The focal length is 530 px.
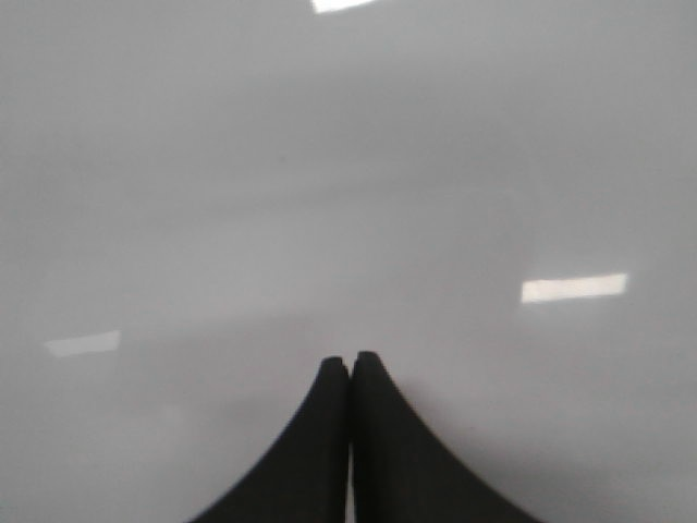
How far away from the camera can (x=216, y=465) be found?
0.178m

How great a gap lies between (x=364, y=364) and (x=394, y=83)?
0.292ft

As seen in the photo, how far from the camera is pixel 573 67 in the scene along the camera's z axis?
0.487 feet

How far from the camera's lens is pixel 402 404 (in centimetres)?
9.1

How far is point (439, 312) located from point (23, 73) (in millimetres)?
160

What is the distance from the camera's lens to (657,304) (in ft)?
0.484

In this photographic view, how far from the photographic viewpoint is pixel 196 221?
0.566 feet

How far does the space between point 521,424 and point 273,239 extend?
0.093 meters

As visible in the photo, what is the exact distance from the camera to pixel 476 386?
15.9cm

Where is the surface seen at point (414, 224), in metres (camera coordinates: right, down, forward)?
(0.018, -0.008, 0.159)

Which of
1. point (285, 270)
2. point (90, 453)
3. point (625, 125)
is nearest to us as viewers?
point (625, 125)

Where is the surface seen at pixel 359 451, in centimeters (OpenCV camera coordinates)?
(0.1, 3.5, 9.2)

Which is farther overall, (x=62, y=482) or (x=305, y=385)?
(x=62, y=482)

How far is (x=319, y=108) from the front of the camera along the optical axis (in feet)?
0.533

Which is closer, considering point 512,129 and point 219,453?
point 512,129

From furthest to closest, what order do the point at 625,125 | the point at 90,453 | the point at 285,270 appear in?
the point at 90,453, the point at 285,270, the point at 625,125

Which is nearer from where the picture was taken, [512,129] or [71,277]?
[512,129]

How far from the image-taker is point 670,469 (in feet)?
0.488

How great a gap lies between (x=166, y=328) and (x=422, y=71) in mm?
115

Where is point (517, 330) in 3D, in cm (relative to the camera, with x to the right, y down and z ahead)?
(4.8, 2.3, 15.5)

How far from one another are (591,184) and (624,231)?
16 mm

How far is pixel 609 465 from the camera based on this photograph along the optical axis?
0.500 feet
